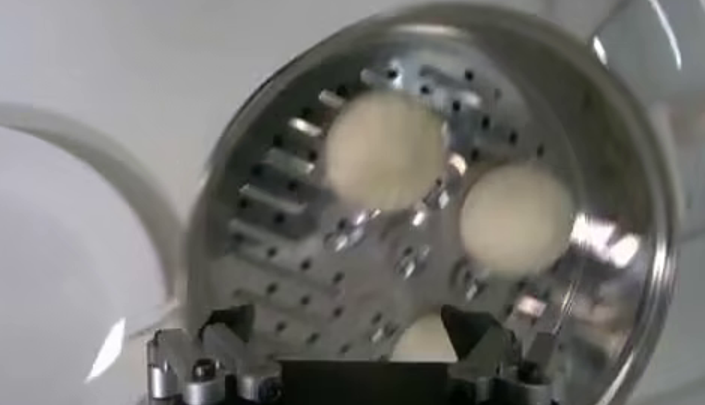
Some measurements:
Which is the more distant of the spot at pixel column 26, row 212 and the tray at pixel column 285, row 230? The spot at pixel column 26, row 212 is the more distant one.
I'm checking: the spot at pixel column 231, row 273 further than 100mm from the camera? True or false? true
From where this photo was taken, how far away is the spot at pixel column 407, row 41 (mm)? 309mm from the camera.
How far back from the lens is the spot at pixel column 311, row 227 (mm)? Somewhere near 319mm.
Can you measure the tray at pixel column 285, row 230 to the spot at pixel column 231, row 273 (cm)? 4cm
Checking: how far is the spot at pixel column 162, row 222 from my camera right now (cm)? 44cm.
